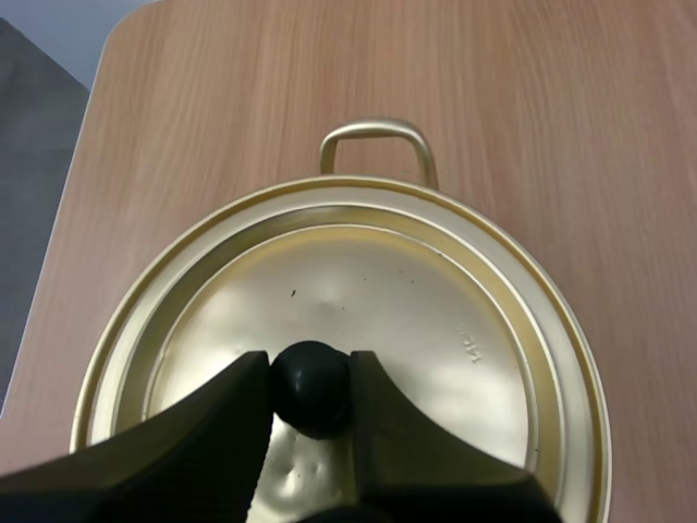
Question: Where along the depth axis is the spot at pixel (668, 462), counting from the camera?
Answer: 20.4cm

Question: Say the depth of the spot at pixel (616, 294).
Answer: 23.1cm

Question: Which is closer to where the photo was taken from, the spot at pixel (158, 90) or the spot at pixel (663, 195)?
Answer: The spot at pixel (663, 195)

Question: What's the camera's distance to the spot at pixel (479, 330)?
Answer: 14.3cm

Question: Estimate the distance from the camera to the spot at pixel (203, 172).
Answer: 30.2cm

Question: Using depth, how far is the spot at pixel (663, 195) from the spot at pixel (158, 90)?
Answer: 36.0cm

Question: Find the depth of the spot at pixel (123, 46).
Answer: 35.5cm

